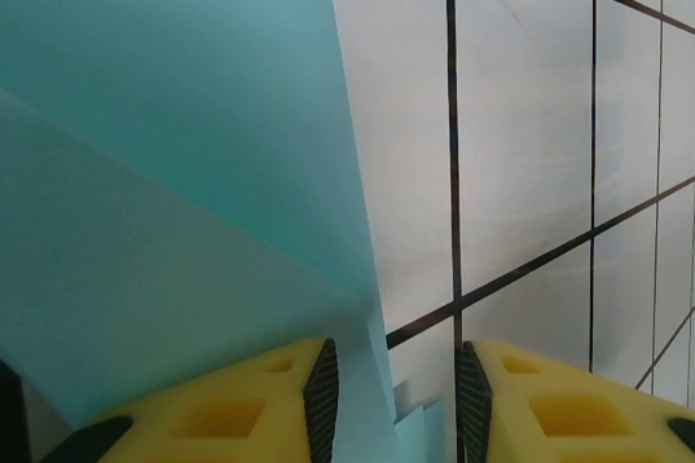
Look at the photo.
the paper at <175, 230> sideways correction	Left by 0.034 meters
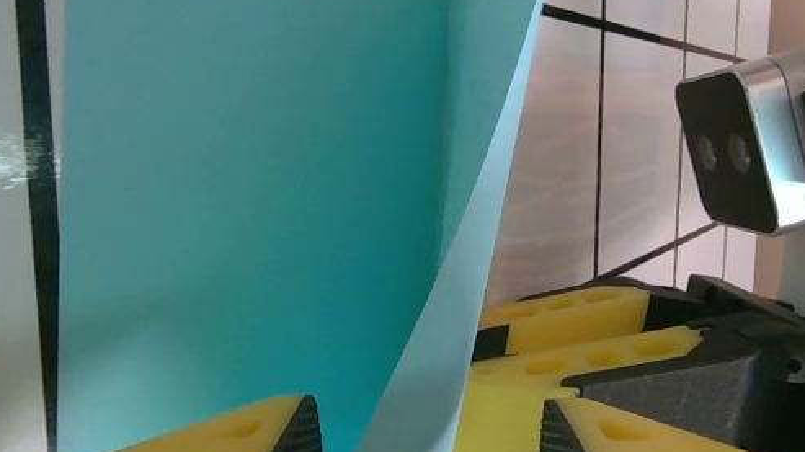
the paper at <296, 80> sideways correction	Left by 0.027 meters
